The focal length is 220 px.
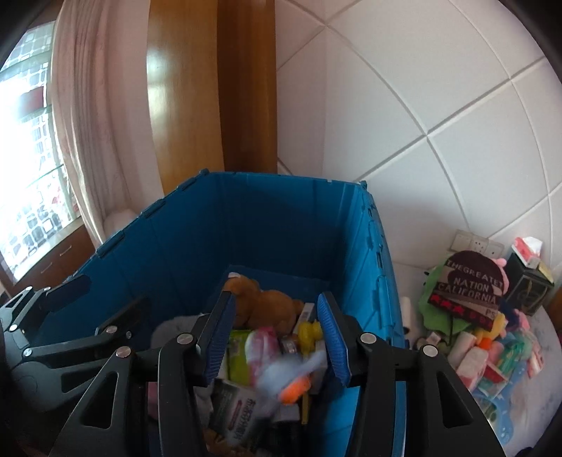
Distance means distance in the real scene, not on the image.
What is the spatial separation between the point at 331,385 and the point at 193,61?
762 mm

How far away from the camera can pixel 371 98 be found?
0.451 meters

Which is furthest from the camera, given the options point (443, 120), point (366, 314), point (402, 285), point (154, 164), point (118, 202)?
point (118, 202)

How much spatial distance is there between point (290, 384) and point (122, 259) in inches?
12.71

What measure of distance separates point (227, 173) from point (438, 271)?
617 millimetres

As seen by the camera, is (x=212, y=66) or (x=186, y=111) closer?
(x=212, y=66)

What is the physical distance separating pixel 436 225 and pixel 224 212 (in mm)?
654

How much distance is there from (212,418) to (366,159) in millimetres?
690

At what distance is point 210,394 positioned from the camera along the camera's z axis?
24.7 cm

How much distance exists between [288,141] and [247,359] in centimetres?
57.9

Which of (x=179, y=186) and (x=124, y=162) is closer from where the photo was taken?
(x=179, y=186)

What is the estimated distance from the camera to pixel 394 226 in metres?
0.628

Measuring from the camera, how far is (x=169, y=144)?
583 mm

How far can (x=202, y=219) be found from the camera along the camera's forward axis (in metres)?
0.503

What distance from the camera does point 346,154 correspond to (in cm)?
57.0

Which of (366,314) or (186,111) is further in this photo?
(186,111)

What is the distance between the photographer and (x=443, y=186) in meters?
0.492

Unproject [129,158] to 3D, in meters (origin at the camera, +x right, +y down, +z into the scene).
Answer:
(-0.804, -0.439, 0.917)

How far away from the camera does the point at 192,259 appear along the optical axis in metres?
0.479

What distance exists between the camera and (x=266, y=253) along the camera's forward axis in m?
0.618

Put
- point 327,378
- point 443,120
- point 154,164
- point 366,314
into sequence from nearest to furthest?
point 366,314 → point 327,378 → point 443,120 → point 154,164

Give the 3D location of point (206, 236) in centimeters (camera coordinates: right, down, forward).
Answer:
(-17.9, -0.9, 52.8)

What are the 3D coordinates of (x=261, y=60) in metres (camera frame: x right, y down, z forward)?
(-0.039, -0.442, 0.401)
